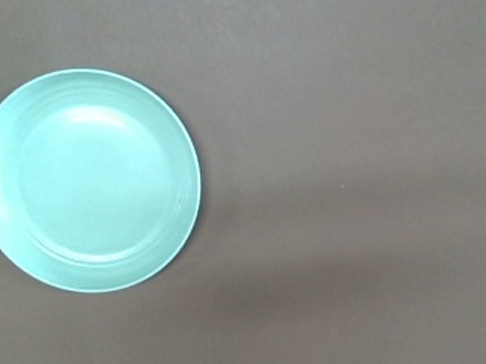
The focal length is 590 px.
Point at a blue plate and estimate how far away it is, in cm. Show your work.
Position in the image: (86, 169)
Endpoints: (87, 69), (87, 291)
Size in pixels = 291 − 69 = 222 px
Actual size ≈ 19.8 cm
Distance from the camera = focal length × actual size / size in pixels = 590 × 19.8 / 222 = 52.6 cm
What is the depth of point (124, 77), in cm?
50.3
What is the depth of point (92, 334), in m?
0.569
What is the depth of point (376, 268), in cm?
55.9
